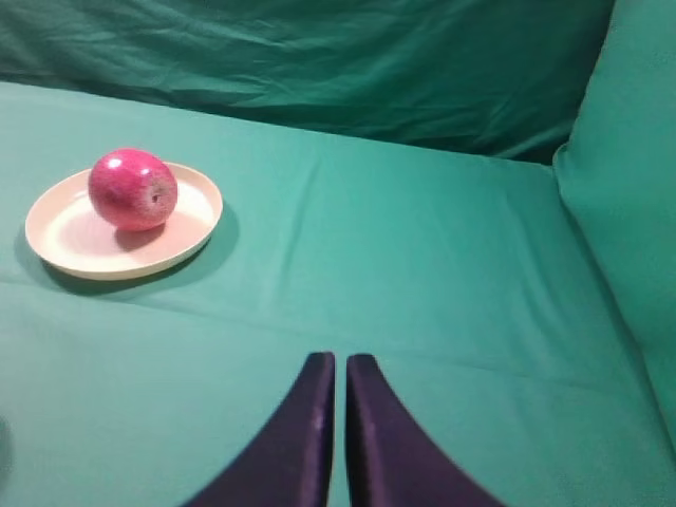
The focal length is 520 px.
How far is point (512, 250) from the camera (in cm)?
56.1
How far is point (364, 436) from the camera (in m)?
0.084
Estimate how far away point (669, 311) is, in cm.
41.3
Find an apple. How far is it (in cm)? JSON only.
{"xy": [132, 187], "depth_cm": 48.7}
